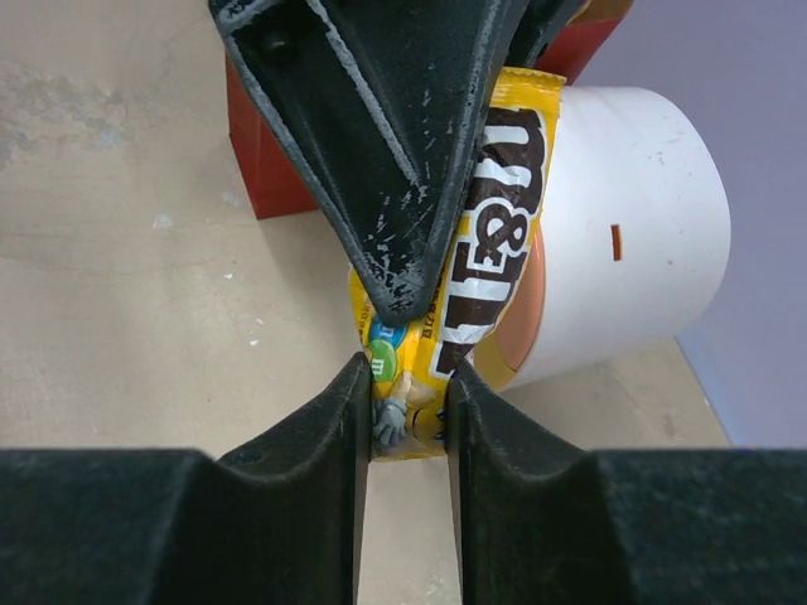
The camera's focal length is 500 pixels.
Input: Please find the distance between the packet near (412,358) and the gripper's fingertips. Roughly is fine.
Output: 21 millimeters
